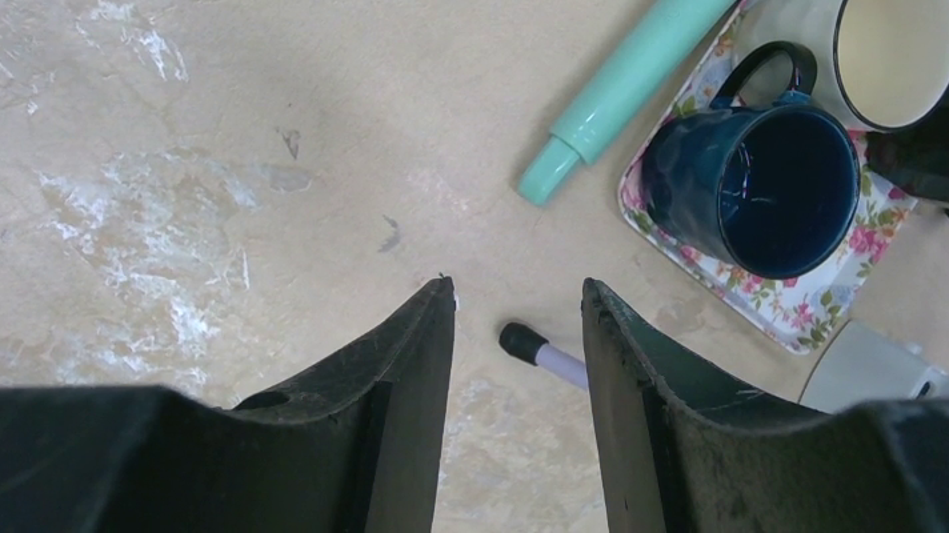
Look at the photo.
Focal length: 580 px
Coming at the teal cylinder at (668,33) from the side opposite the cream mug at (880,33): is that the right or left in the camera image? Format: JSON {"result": "left"}
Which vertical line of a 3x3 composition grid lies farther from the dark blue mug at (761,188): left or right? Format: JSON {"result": "left"}
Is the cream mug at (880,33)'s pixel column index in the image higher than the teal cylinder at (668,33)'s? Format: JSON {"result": "yes"}
